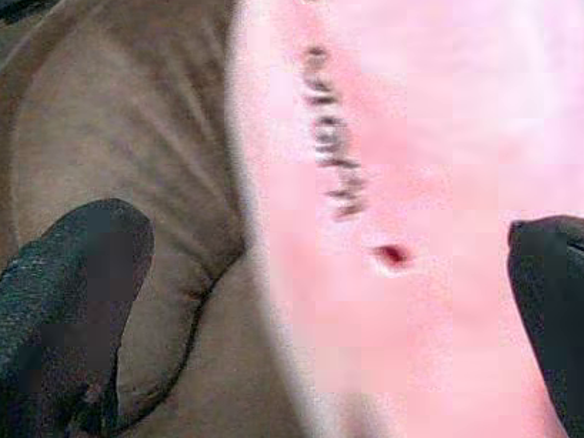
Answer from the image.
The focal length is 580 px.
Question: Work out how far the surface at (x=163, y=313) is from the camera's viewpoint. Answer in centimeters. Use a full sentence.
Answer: The distance between the lens and the surface at (x=163, y=313) is 62.8 centimeters.

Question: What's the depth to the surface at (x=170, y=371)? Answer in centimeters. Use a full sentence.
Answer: The estimated depth of the surface at (x=170, y=371) from the camera is 62.8 centimeters.

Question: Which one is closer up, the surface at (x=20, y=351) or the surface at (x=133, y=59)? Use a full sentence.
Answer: Out of the surface at (x=20, y=351) and the surface at (x=133, y=59), closest to the camera is the surface at (x=20, y=351).

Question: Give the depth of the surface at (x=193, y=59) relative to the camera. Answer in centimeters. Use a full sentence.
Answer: From where the picture was taken, the surface at (x=193, y=59) is about 66.7 centimeters away.

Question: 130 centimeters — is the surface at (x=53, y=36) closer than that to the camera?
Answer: yep

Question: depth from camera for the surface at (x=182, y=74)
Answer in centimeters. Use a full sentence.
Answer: The surface at (x=182, y=74) has a depth from the camera of 66.3 centimeters.

